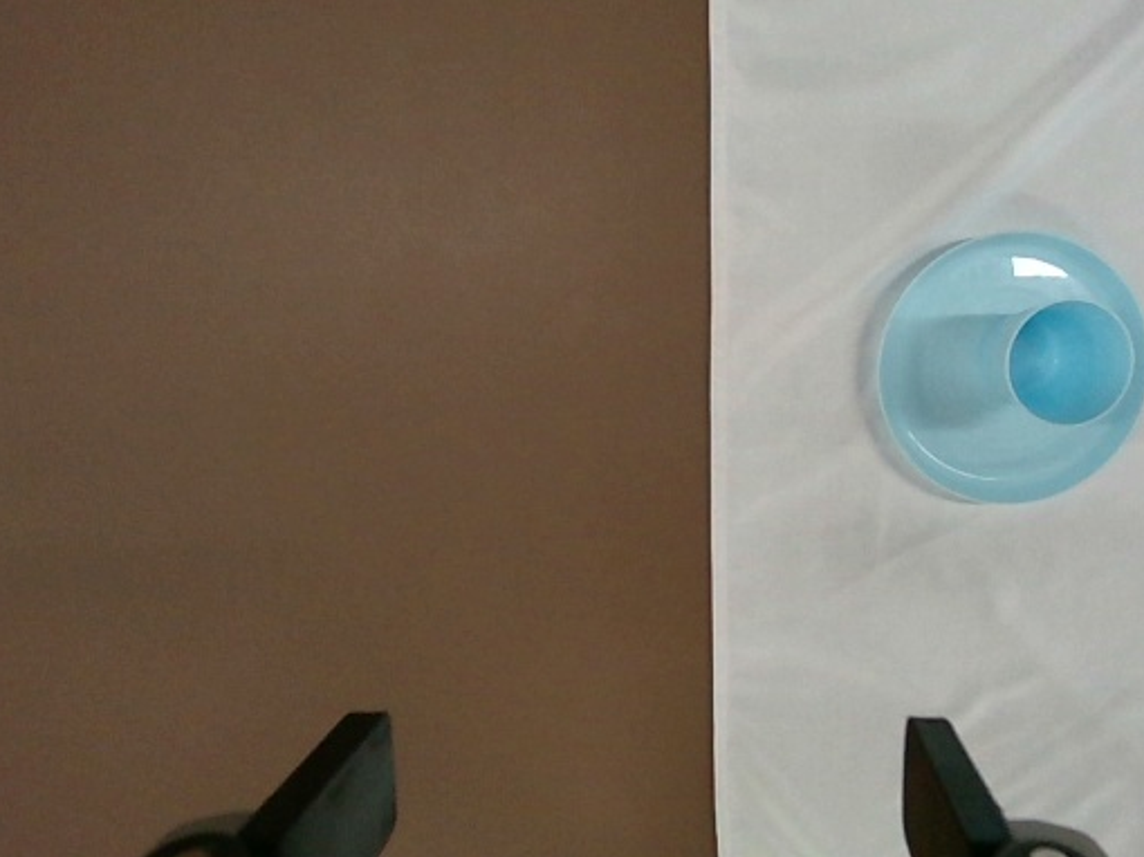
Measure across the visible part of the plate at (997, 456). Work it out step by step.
Physical span ~ 18.4 cm
Opposite edges: (1012, 234), (1012, 501)
Span in pixels = 501 - 234 = 267 px
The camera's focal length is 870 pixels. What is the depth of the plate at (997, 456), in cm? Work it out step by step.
Distance = focal length * physical span / span in pixels = 870 * 18.4 / 267 = 60.0 cm
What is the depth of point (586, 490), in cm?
61.7
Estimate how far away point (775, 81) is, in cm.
57.1
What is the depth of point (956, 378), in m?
0.598
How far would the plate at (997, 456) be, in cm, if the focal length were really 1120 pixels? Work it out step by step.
Distance = focal length * physical span / span in pixels = 1120 * 18.4 / 267 = 77.2 cm
